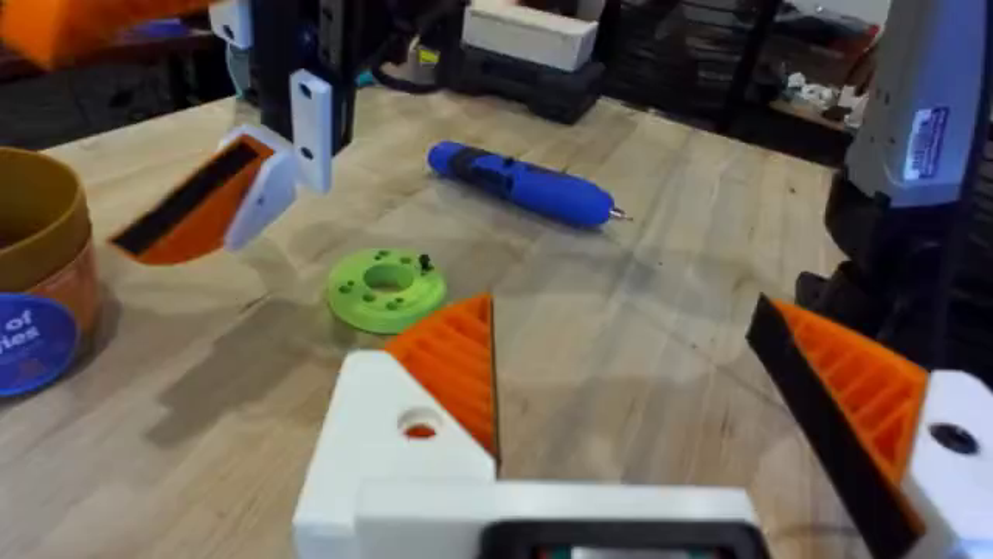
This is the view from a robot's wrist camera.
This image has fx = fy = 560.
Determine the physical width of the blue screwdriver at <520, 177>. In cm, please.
4.4 cm or so.

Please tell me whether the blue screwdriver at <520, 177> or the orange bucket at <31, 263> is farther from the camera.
The blue screwdriver is further.

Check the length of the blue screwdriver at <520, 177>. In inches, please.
It's 8.8 in long.

